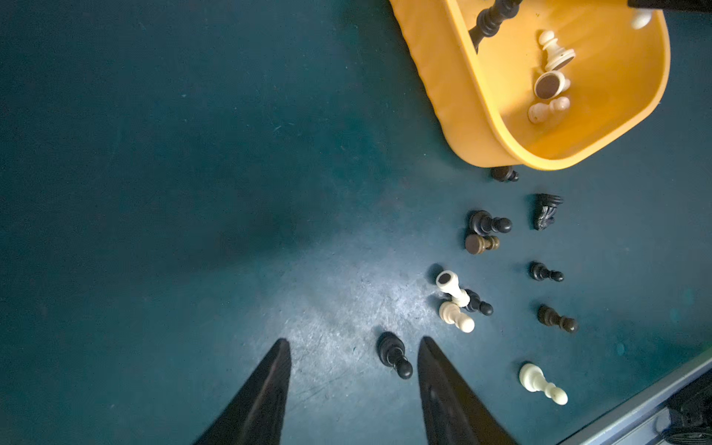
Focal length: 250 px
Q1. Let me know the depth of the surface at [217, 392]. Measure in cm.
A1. 16.5 cm.

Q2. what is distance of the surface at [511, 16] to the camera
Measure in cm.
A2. 15.9 cm.

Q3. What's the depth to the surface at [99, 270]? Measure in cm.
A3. 15.0 cm.

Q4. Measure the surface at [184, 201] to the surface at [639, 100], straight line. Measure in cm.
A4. 32.1 cm.

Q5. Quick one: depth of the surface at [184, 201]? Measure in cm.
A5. 16.1 cm.

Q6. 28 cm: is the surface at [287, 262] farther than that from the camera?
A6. No.

